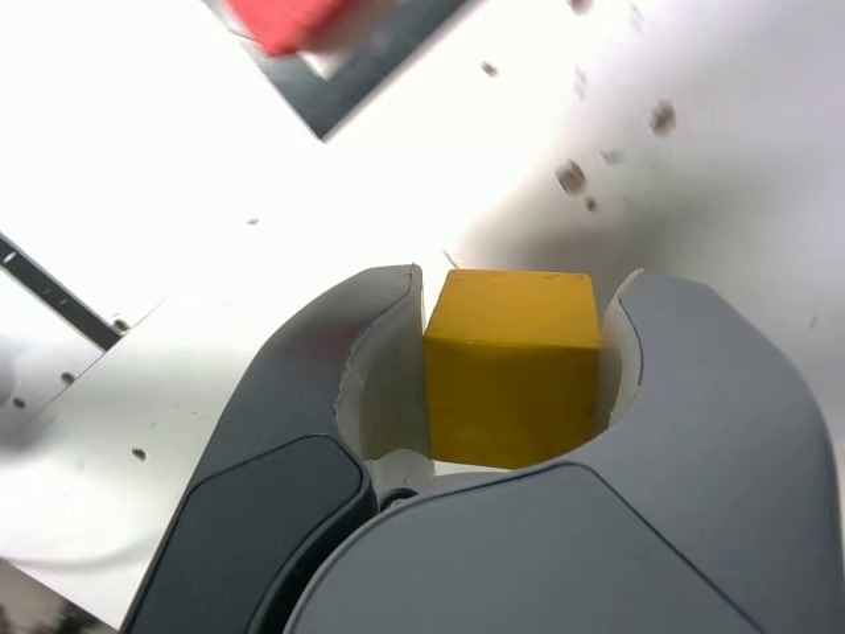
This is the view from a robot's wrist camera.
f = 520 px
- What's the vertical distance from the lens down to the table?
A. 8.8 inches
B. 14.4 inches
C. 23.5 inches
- A
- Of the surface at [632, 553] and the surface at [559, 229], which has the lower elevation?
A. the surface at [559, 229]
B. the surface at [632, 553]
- A
